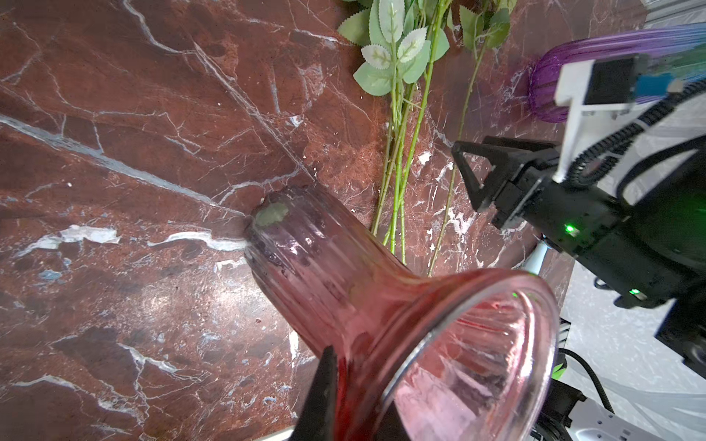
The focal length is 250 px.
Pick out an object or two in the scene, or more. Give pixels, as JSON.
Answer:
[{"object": "pink glass vase", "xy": [344, 275]}]

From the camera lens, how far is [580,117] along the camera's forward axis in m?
0.20

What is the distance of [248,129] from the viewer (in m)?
0.22

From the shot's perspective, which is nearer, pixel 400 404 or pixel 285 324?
pixel 400 404

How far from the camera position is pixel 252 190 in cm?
23.7

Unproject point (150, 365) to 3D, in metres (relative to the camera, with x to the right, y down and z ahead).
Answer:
(-0.185, 0.125, 0.227)

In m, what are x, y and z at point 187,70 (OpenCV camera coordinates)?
(-0.130, -0.111, 0.196)

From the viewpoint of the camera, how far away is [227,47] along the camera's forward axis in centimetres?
20.5

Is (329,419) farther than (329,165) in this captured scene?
No

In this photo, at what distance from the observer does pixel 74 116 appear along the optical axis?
0.17m

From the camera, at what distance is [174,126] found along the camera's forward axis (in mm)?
199

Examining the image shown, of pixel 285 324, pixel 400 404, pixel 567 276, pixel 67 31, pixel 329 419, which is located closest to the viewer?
pixel 329 419

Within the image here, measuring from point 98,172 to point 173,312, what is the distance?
0.401ft

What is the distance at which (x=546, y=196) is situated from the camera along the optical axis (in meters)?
0.23

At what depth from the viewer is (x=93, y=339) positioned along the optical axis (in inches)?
8.00

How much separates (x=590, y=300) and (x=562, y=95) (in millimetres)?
700

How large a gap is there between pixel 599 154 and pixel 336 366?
254 mm

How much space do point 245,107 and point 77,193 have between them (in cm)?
13.6
